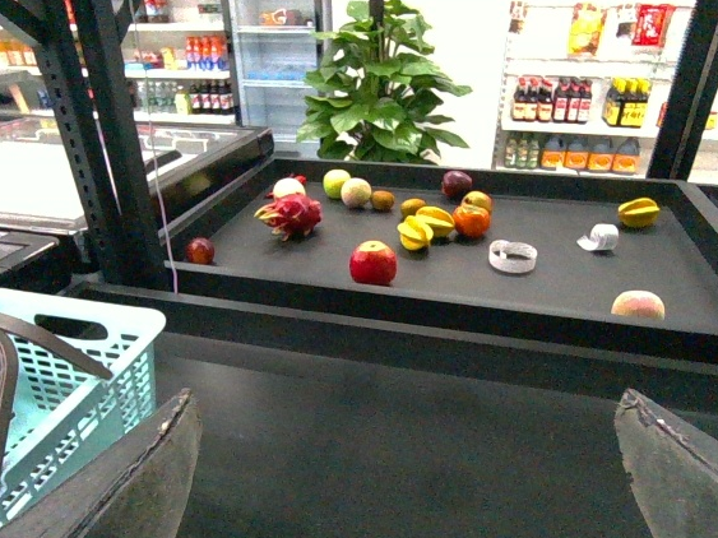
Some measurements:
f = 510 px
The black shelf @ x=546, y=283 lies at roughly 1009 mm from the camera.
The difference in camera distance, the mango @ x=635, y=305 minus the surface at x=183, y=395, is 751 mm.
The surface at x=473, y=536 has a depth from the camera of 544 mm.
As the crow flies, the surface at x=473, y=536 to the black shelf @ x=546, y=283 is 588 mm.
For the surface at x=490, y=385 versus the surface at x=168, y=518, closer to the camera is the surface at x=168, y=518.
